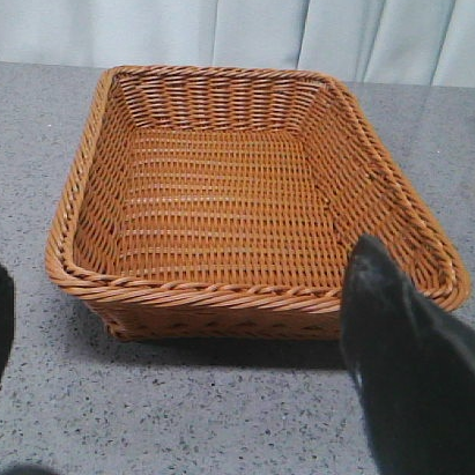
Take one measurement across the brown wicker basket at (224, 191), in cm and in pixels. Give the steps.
Physical size ≈ 24.3 cm
Edges: (60, 203), (422, 201)
Size in the image = √((422 − 60)² + (203 − 201)²) = 362 px
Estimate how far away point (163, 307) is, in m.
0.298
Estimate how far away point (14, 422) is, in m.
0.300
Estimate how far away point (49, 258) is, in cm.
31.2
